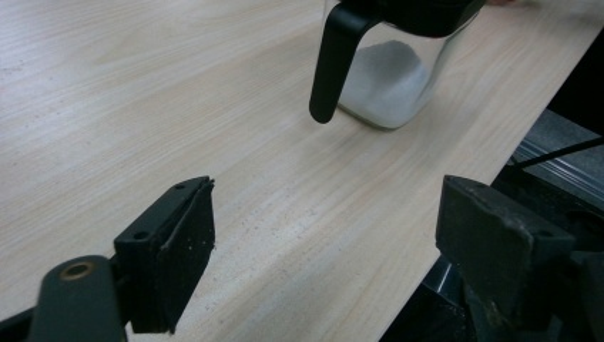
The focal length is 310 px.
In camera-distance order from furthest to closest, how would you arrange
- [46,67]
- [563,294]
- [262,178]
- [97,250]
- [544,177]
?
[544,177], [46,67], [262,178], [97,250], [563,294]

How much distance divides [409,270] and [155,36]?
0.787ft

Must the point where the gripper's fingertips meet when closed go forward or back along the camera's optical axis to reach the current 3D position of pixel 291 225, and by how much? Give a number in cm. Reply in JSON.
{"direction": "forward", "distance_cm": 3.9}

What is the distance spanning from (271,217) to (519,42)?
0.985 ft

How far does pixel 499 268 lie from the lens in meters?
0.07

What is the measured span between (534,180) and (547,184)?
18 millimetres

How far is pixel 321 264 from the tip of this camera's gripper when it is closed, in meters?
0.05

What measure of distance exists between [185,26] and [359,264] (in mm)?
227

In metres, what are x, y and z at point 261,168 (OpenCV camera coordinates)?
(-0.023, -0.001, 0.172)

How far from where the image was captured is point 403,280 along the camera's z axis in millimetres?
142

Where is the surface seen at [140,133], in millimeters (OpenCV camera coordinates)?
(-94, -22, 178)

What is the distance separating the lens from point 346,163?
18.1 centimetres

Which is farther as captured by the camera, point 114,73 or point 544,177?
point 544,177

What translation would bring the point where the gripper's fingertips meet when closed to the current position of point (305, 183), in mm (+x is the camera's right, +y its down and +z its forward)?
(-8, -1, 56)

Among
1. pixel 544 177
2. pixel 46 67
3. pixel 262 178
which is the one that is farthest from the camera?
pixel 544 177

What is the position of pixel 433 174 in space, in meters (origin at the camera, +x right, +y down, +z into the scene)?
(0.078, 0.002, 0.182)

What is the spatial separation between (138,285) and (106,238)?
3.68 inches

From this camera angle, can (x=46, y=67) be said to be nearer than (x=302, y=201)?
No

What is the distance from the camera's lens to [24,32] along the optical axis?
22.3 cm

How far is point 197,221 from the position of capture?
3.34 inches

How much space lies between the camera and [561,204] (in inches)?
16.56

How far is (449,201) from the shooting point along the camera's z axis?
0.09m

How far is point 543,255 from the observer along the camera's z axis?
6.2cm

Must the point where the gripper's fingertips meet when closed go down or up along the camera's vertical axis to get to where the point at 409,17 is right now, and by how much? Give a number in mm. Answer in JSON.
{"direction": "up", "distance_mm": 76}

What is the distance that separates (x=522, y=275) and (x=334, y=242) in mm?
91

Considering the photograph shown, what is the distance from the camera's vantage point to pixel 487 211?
7.5 centimetres
